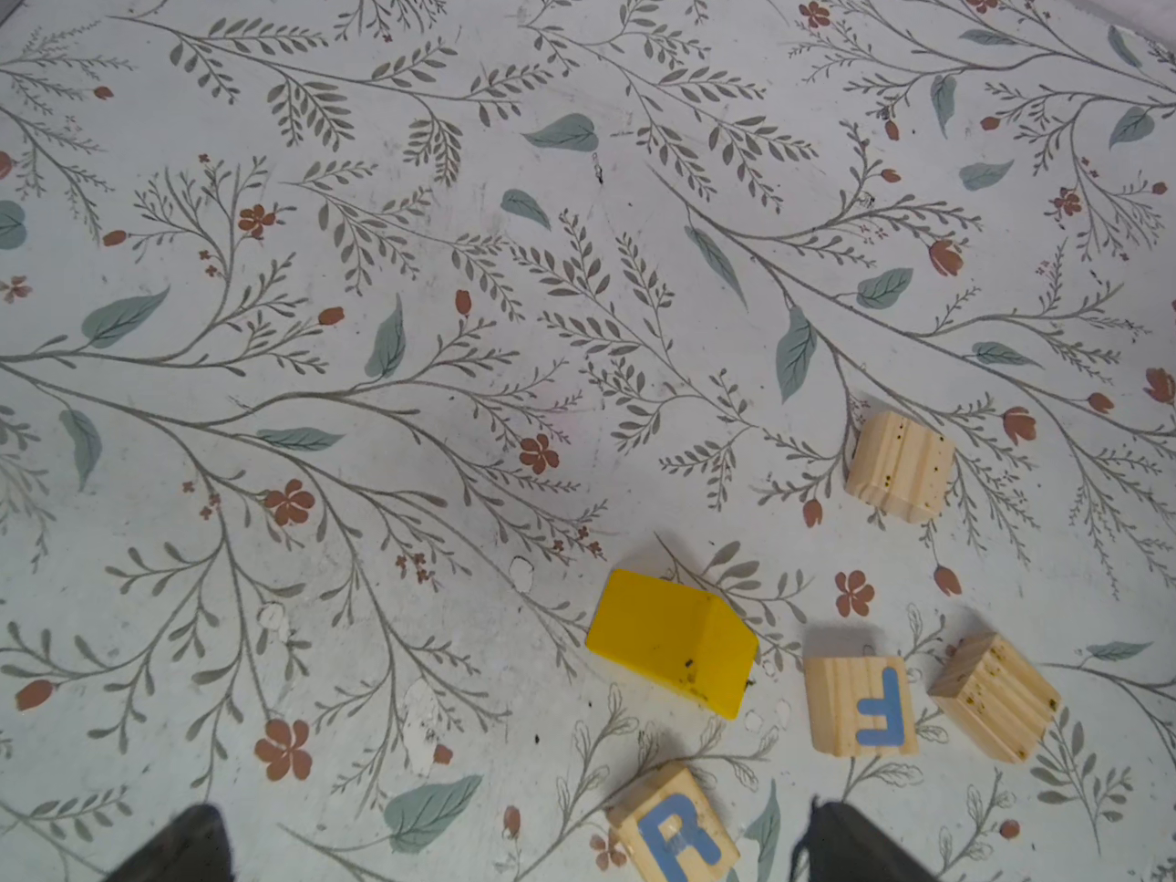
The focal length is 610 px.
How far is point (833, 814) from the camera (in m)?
0.089
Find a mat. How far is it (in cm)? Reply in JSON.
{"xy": [365, 231], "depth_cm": 24.4}
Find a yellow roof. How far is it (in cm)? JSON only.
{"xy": [673, 643], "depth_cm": 19.7}
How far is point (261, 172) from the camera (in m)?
0.246
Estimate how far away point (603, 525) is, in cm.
22.7
